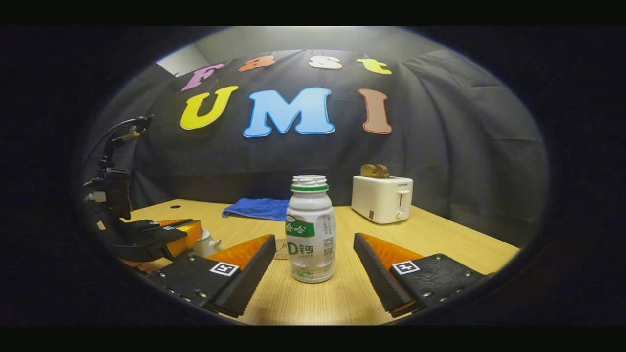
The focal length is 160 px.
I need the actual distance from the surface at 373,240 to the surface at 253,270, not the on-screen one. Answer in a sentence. Taking depth into account, the surface at 373,240 and the surface at 253,270 are 10.2cm apart.
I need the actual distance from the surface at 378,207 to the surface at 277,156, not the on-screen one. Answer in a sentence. Taking depth into account, the surface at 378,207 and the surface at 277,156 are 40.9cm apart.
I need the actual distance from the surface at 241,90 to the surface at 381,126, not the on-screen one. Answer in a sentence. Taking depth into account, the surface at 241,90 and the surface at 381,126 are 63.2cm apart.
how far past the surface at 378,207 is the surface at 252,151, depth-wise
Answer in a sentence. The depth gap between the surface at 378,207 and the farther surface at 252,151 is 17.9cm.
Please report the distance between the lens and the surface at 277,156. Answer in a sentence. From where the picture was taken, the surface at 277,156 is about 58.9cm away.
